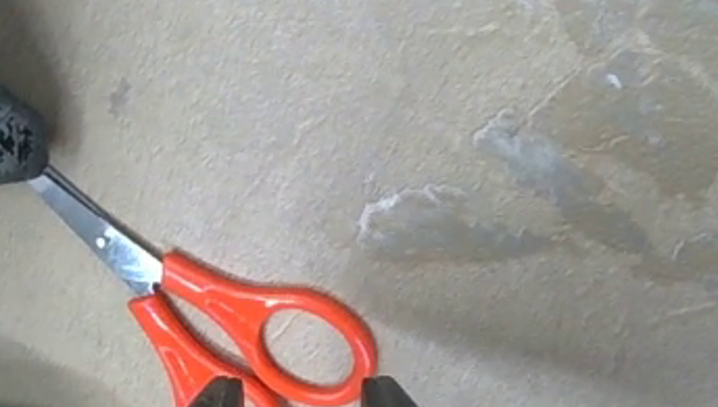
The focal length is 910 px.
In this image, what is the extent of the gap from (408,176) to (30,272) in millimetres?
86

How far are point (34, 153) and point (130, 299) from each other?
0.035 metres

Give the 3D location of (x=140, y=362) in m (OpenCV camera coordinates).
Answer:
(-0.047, 0.034, 0.189)

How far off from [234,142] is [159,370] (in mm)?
54

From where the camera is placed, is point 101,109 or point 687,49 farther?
point 101,109

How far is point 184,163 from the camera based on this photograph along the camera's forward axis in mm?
173

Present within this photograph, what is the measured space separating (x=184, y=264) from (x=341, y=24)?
0.056 meters

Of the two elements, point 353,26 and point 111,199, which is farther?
point 111,199

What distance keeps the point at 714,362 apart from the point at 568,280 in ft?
0.092

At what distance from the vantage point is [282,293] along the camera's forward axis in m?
0.172

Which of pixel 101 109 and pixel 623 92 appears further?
pixel 101 109

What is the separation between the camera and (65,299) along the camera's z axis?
7.48 inches

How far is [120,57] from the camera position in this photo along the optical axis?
0.170 metres

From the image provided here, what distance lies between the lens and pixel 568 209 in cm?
15.5

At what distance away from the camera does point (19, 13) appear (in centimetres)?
17.4

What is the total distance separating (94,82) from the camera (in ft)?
0.569

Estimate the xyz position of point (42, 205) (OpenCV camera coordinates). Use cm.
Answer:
(-6.5, 0.0, 18.5)

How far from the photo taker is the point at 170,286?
0.589 feet

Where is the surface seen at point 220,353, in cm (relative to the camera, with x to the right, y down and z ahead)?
(-2.9, 3.1, 18.2)

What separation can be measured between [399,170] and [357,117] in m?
0.012

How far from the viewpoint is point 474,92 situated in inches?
6.06
